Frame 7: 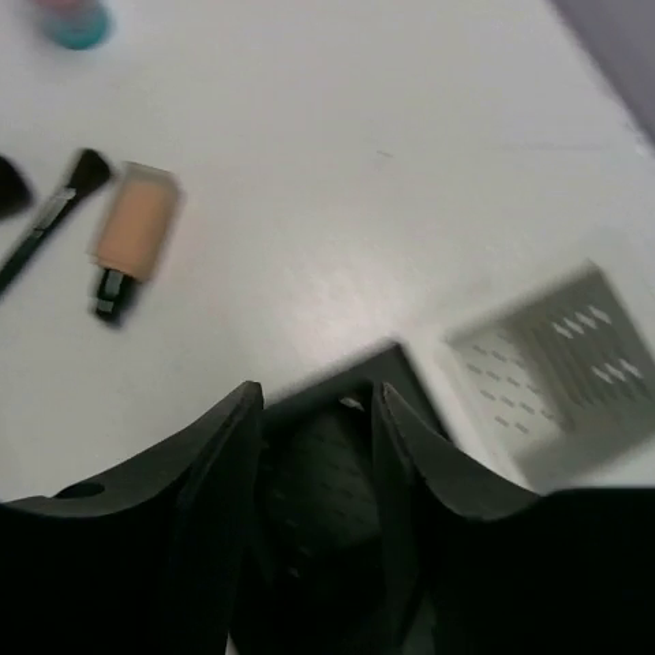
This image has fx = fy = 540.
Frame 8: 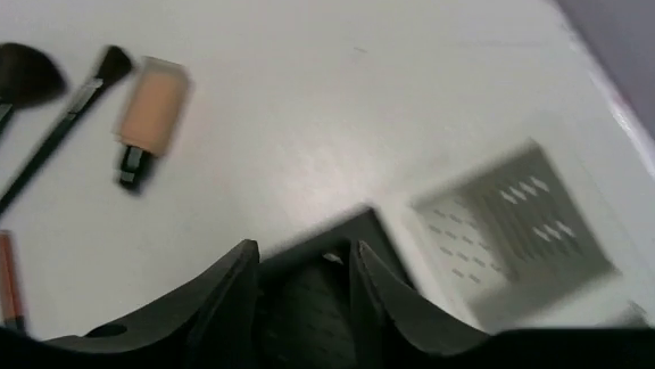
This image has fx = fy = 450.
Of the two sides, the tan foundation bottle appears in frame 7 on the left.
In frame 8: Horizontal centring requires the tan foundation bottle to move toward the right.
